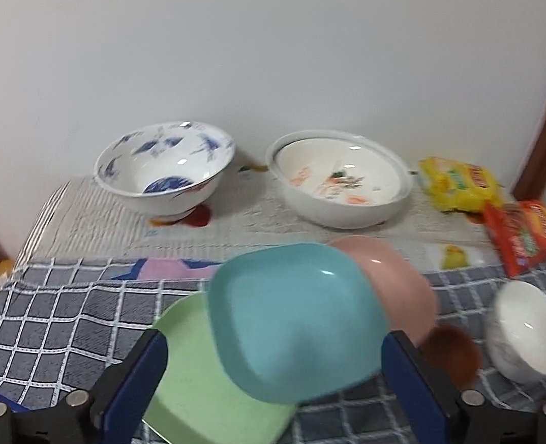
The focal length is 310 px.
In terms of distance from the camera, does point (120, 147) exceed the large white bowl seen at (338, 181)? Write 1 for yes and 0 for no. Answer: 0
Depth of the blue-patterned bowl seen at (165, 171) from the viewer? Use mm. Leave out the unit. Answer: 446
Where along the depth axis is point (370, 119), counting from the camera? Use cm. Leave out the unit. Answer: 48.6
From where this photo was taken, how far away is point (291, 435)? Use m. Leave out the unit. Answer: 0.210
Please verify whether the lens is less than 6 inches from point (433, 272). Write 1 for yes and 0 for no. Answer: 0
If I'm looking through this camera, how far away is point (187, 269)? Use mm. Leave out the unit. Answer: 326
